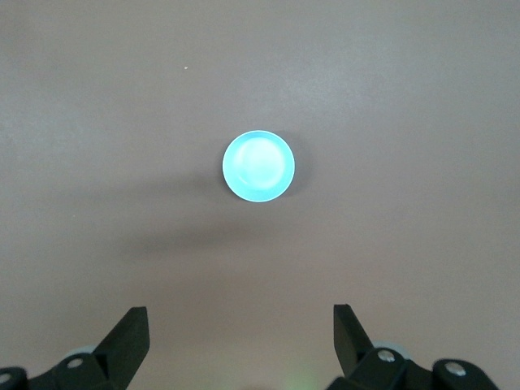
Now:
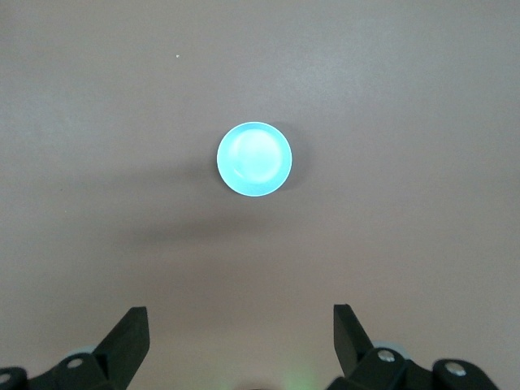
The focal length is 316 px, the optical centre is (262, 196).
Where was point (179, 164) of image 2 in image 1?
[186, 171]
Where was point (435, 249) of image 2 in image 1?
[434, 254]
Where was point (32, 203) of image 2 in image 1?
[42, 208]
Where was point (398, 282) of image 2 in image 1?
[398, 287]
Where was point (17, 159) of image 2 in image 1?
[29, 165]
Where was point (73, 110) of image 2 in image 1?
[85, 119]
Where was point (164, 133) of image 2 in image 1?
[172, 141]
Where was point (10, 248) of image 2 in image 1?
[18, 252]
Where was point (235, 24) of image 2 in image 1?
[241, 39]
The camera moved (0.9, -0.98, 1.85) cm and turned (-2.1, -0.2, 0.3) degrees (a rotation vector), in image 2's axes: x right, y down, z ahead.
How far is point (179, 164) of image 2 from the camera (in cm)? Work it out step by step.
Same point in image 1: (186, 171)
Lens distortion: small
Without the rotation = (186, 171) rotated by (2.1, 0.2, -0.3) degrees = (187, 160)
Disparity in x = 187 - 179 = 8 px, too small to triangulate
Depth ≈ 55.4 cm
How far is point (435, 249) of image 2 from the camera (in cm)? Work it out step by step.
Same point in image 1: (434, 254)
Lens distortion: small
Without the rotation = (434, 254) rotated by (2.1, 0.2, -0.3) degrees = (435, 241)
Disparity in y = 241 - 249 = -8 px, too small to triangulate
Depth ≈ 57.9 cm
